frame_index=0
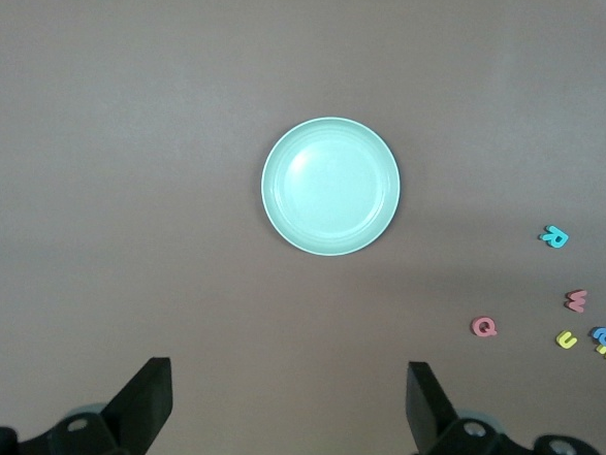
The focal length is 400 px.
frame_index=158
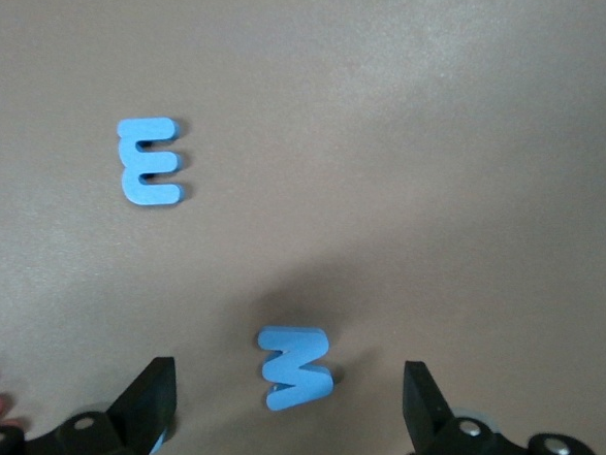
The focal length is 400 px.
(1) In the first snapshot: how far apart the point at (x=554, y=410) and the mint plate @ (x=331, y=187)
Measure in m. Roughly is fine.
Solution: About 0.52 m apart.
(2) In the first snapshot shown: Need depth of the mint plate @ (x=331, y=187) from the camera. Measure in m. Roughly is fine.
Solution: About 0.60 m.
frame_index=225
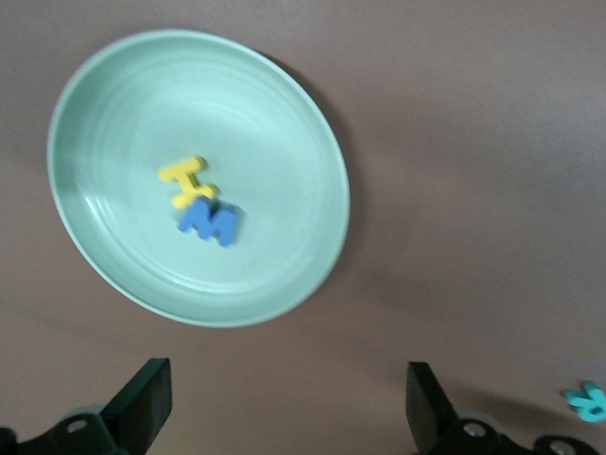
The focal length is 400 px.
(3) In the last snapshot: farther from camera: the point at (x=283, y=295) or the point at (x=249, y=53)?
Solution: The point at (x=283, y=295) is further.
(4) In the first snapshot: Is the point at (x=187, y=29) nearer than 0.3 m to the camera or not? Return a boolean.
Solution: false
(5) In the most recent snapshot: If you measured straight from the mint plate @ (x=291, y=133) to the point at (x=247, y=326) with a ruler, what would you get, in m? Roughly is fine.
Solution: Roughly 0.17 m in a straight line.
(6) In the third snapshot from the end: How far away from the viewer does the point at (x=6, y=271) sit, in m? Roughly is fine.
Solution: Maybe 0.65 m.
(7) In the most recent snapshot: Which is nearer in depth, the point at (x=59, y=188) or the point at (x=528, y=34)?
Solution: Should be the point at (x=528, y=34).
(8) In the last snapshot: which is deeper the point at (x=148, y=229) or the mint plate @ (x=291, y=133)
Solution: The point at (x=148, y=229) is the more distant one.
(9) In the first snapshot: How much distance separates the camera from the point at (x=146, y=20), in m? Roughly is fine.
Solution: Close to 0.58 m.
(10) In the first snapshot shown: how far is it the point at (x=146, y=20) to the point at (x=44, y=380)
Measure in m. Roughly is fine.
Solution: About 0.60 m.
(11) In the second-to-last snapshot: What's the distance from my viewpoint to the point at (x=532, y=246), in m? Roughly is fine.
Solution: Depth: 0.18 m.
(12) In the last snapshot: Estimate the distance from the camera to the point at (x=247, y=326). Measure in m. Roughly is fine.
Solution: 0.33 m, roughly.
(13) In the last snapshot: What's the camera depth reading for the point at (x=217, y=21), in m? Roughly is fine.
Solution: Estimated at 0.24 m.
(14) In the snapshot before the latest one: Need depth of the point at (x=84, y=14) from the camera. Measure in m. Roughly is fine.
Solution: I'd say 0.17 m.
